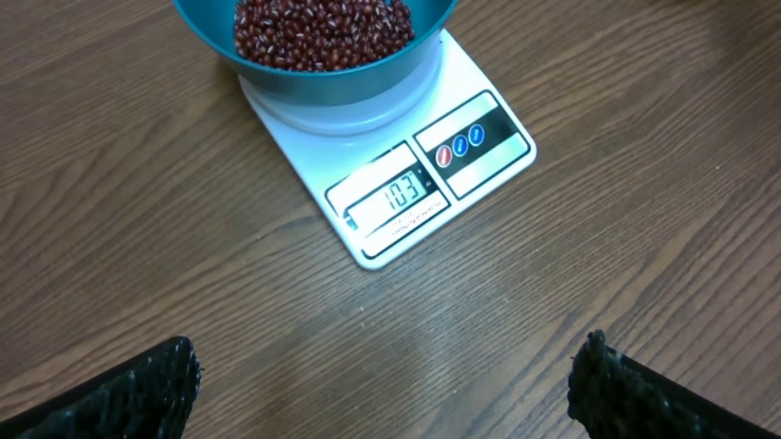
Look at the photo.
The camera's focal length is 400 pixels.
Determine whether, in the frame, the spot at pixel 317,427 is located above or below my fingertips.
Below

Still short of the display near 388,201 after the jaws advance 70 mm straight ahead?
Yep

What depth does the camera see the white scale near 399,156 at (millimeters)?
271 mm

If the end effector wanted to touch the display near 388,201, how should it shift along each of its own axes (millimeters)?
2 mm to the left, then 34 mm down, then 173 mm forward

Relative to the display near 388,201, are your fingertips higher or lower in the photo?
Lower

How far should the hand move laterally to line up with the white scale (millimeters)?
5 mm to the right

